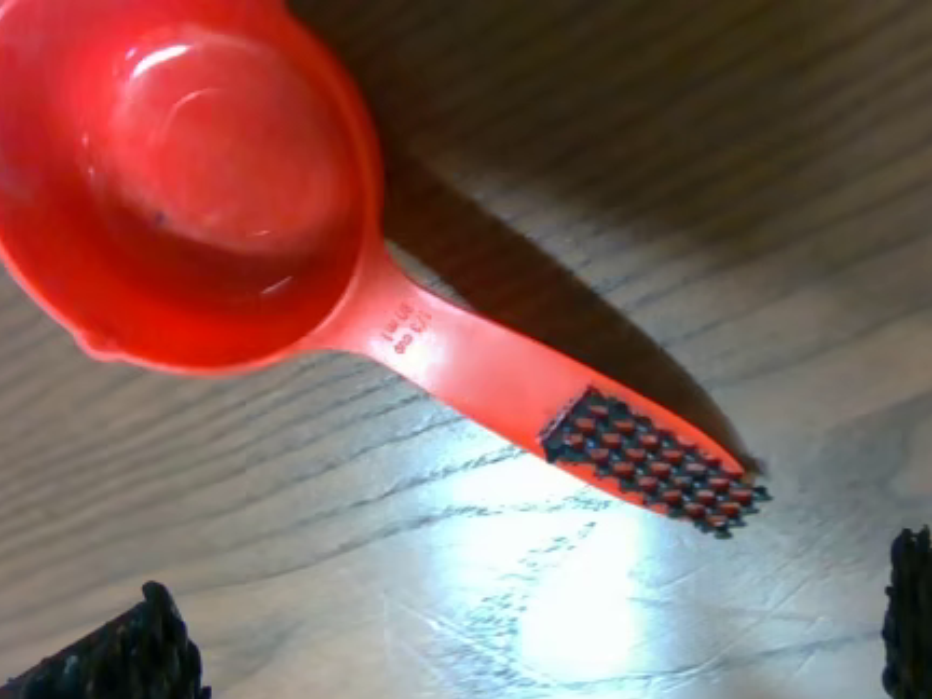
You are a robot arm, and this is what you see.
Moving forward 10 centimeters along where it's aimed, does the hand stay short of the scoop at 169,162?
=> No
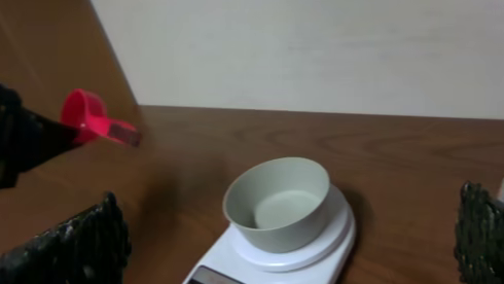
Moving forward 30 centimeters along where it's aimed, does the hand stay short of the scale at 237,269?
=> No
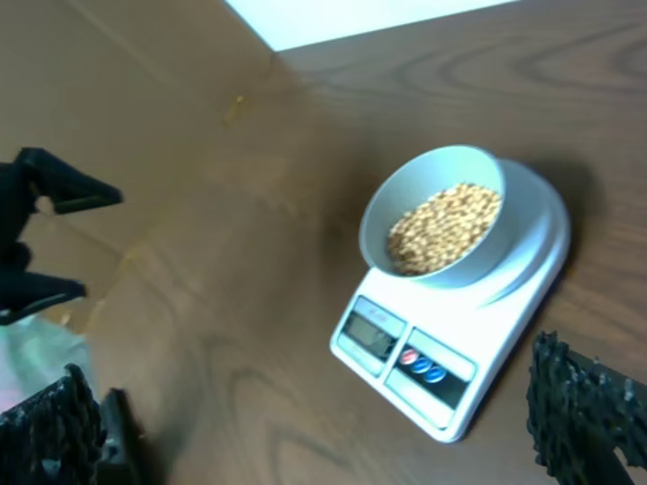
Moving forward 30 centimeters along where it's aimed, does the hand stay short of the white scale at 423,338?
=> No
